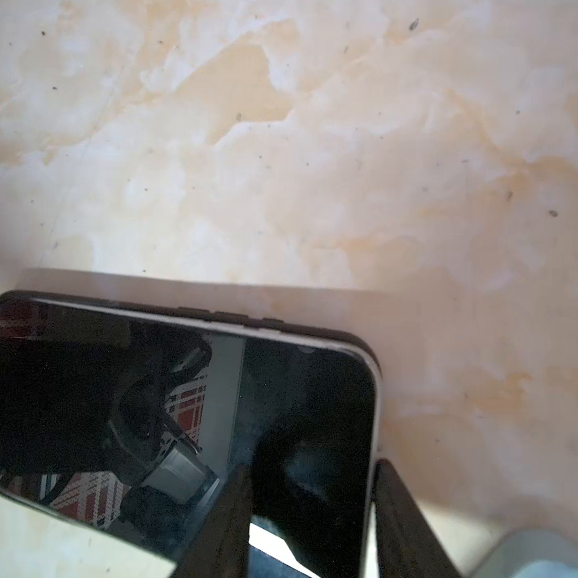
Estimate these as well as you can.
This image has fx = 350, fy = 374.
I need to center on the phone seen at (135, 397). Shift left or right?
left

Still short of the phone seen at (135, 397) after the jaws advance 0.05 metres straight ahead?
no

